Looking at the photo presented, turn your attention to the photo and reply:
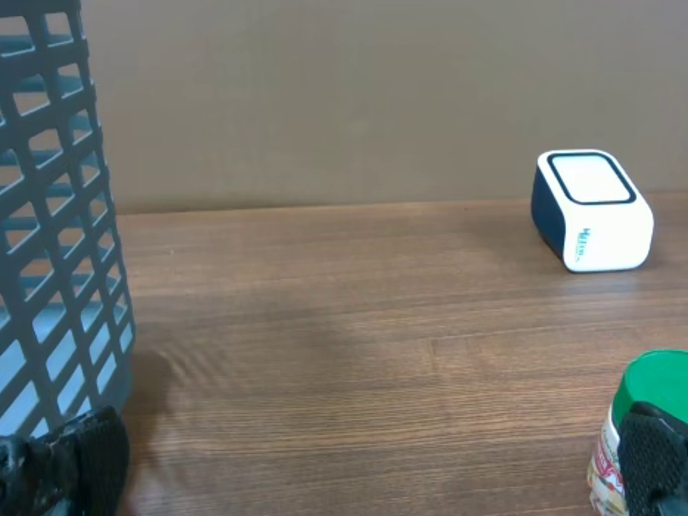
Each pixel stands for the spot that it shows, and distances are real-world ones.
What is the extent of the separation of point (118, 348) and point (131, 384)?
0.152ft

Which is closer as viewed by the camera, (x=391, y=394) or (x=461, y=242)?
(x=391, y=394)

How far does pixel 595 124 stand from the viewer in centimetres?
57.5

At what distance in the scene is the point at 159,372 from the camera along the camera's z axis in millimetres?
365

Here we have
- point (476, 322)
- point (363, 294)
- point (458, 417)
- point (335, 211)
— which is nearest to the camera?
point (458, 417)

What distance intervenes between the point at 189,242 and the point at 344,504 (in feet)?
1.193

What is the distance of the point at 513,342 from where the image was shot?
37.3cm

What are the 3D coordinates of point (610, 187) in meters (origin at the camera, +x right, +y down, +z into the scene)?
(0.267, -0.070, 0.459)

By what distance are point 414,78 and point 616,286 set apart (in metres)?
0.315

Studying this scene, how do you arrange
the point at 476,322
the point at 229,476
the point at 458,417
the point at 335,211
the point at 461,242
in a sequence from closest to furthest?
the point at 229,476, the point at 458,417, the point at 476,322, the point at 461,242, the point at 335,211

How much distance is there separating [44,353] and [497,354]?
0.291m

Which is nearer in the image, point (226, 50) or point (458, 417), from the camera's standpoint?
point (458, 417)

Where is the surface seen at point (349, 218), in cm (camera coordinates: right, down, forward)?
(0.8, -4.7, 58.5)

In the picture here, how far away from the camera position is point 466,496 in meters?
0.264

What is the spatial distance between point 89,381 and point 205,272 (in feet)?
0.718

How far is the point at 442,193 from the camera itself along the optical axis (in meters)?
0.623

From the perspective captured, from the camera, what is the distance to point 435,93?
55.8cm

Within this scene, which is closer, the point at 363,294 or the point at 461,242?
the point at 363,294

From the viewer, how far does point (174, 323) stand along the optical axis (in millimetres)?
416

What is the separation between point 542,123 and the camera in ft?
1.886

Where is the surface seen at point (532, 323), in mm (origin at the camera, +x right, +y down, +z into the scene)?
(159, 55, 392)

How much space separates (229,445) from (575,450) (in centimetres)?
21.6

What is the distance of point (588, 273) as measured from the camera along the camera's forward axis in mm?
456
